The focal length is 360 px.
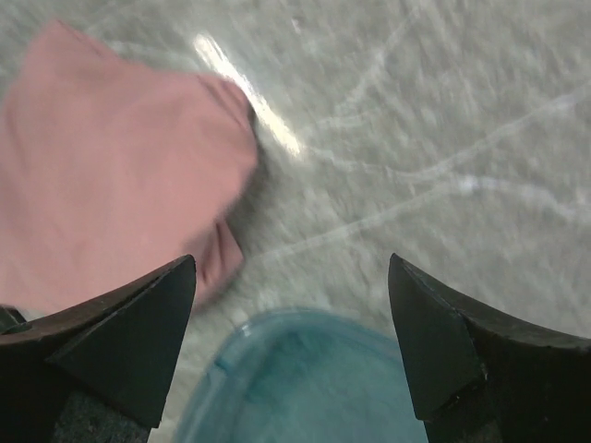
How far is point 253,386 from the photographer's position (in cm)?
36.4

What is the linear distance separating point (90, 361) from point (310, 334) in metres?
0.304

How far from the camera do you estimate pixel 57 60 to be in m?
0.330

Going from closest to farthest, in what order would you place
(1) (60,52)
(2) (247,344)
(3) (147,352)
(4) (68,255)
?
(3) (147,352) → (2) (247,344) → (1) (60,52) → (4) (68,255)

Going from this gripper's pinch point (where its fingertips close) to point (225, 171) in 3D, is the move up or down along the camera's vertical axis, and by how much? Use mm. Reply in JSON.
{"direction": "up", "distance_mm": 59}

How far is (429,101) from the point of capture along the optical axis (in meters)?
0.356

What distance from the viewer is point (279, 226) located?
1.194 ft

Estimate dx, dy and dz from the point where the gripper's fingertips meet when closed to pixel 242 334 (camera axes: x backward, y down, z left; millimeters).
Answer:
(-135, 72, 42)

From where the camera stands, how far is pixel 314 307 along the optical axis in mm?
363

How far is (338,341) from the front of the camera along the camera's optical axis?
36.2 centimetres

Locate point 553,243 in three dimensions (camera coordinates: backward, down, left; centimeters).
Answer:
(-35.3, 2.3, -24.6)

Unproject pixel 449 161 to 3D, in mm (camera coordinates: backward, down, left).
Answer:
(-356, -58, -144)

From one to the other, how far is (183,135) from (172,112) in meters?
0.021

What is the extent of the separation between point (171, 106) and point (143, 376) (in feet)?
0.823

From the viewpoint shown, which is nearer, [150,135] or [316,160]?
[150,135]

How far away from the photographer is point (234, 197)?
30.4 cm

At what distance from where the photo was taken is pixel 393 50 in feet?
1.172

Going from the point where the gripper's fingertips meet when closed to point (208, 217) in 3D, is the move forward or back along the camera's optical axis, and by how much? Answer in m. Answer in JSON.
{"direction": "forward", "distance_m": 0.142}

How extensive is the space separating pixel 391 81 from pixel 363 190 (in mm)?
111

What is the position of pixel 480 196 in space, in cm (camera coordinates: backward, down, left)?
(-35.5, -2.3, -17.5)

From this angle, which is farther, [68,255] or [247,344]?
[68,255]

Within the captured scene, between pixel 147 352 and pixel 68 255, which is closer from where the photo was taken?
pixel 147 352

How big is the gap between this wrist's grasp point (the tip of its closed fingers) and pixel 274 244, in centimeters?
21.6

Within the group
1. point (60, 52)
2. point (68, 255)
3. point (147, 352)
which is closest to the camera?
point (147, 352)

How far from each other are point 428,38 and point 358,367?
33.4cm

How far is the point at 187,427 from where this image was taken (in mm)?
289

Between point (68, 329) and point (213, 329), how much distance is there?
0.310m
